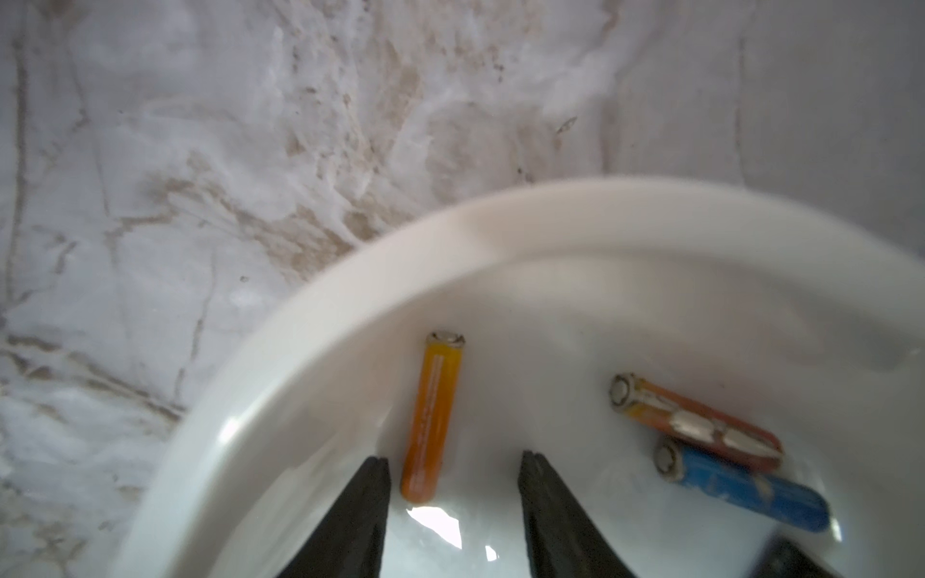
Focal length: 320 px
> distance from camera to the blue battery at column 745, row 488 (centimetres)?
8.3 centimetres
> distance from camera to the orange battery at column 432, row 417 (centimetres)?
9.2 centimetres
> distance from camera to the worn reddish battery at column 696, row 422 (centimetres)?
8.5 centimetres
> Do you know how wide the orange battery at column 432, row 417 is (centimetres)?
1.0 centimetres
